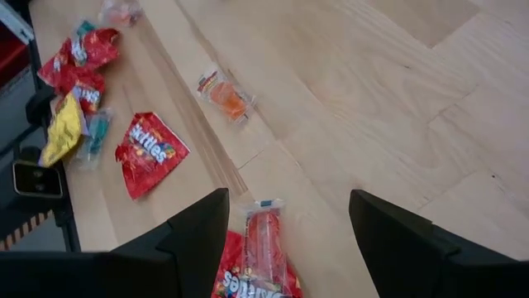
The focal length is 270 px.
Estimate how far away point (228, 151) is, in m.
0.246
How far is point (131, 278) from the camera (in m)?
0.041
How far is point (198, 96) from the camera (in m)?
0.280
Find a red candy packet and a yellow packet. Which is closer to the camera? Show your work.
Red candy packet: pixel (151, 151), depth ~ 26.5 cm
Yellow packet: pixel (67, 128), depth ~ 30.3 cm
Depths: 26.5 < 30.3
Closer to the camera: red candy packet
